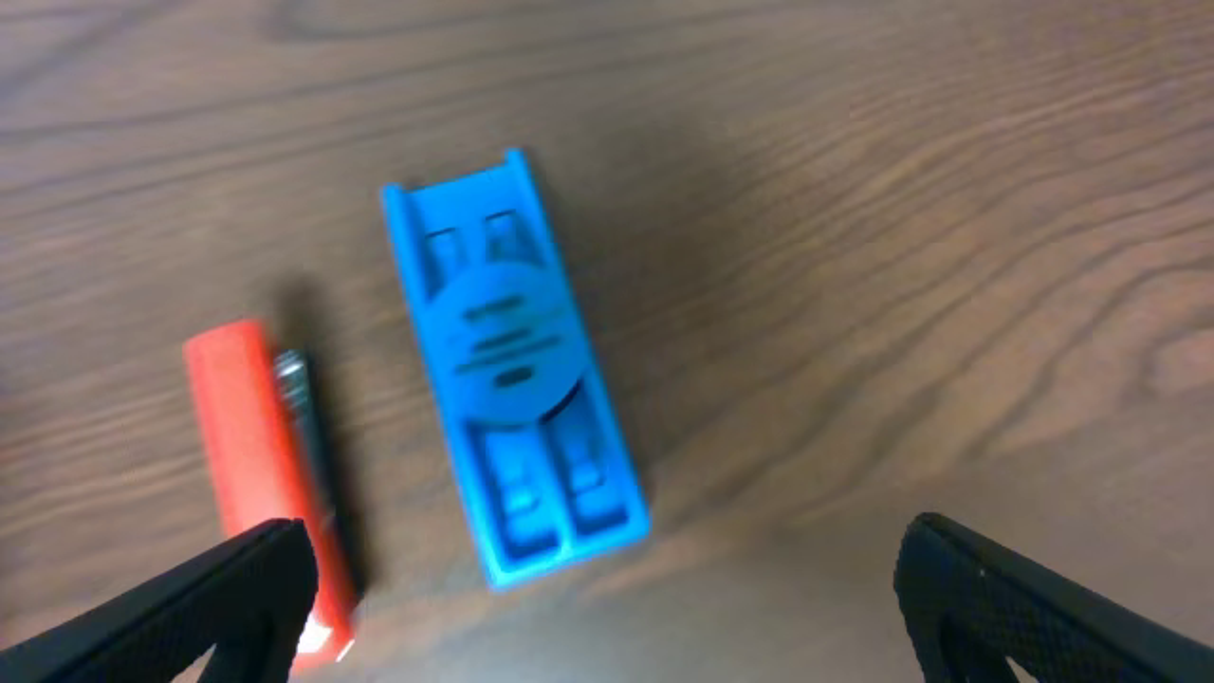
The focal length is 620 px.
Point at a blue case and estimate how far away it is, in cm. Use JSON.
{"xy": [554, 503], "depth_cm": 19.1}
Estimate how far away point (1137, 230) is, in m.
0.244
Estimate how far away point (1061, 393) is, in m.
0.226
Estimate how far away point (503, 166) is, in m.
0.230
